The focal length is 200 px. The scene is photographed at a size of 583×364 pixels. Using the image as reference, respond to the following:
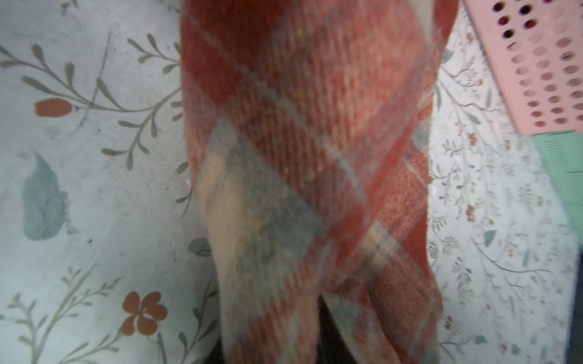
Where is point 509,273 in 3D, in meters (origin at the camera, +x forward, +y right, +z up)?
(0.252, 0.279, -0.109)

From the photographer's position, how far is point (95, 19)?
0.290ft

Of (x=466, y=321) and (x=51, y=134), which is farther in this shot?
(x=466, y=321)

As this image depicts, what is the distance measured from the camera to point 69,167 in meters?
0.083

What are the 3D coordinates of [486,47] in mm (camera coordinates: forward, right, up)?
(243, 242, 146)

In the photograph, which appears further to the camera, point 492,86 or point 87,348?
point 492,86

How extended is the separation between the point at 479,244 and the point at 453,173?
0.279 feet

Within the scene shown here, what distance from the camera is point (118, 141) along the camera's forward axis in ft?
0.296

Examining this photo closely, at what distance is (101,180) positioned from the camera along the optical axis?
8.7 cm

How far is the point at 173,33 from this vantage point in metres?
0.101

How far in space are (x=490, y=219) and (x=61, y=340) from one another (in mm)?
364

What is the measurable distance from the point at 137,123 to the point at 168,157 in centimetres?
1.9

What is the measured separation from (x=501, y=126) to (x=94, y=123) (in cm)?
40.2

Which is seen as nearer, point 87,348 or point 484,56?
point 87,348

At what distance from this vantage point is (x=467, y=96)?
0.226 meters

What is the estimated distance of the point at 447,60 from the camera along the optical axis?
0.211 meters

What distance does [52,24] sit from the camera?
82 millimetres
